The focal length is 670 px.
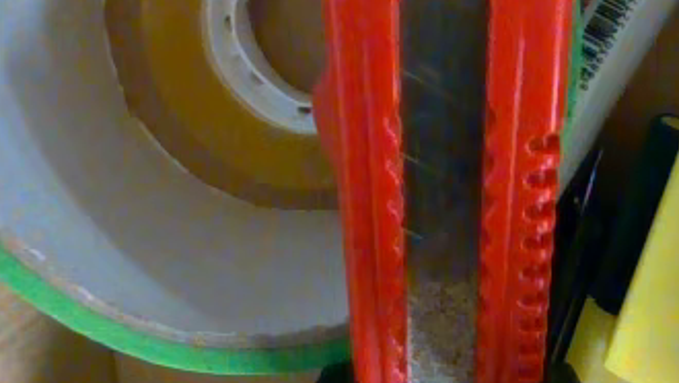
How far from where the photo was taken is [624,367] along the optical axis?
105 mm

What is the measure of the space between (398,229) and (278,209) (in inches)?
2.22

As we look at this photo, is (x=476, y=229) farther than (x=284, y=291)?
No

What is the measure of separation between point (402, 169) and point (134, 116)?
69 mm

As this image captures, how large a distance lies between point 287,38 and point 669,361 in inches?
3.39

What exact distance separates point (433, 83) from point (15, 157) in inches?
2.58

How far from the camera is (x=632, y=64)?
0.11 metres

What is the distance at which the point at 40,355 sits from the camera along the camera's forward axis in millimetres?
135

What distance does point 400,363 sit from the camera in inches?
3.18

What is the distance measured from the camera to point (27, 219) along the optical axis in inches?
3.96

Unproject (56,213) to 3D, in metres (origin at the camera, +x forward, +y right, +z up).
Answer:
(0.104, -0.040, -0.003)

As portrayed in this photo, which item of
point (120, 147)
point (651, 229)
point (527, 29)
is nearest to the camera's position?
point (527, 29)

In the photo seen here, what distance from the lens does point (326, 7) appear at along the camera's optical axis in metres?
0.07

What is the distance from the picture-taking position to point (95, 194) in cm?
11.1

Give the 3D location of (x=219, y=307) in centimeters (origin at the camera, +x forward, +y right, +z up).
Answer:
(10.6, -1.8, -1.7)

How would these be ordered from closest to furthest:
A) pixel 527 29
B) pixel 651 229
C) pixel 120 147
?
1. pixel 527 29
2. pixel 651 229
3. pixel 120 147

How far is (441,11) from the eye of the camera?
2.48 inches

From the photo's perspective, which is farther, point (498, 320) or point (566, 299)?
point (566, 299)

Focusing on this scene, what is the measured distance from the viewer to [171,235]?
0.12 m

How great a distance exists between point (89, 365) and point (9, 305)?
31mm

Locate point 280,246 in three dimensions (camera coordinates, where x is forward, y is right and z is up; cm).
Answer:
(11.8, -0.9, -0.9)

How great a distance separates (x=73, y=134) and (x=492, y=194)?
0.236ft

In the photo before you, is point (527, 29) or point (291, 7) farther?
point (291, 7)
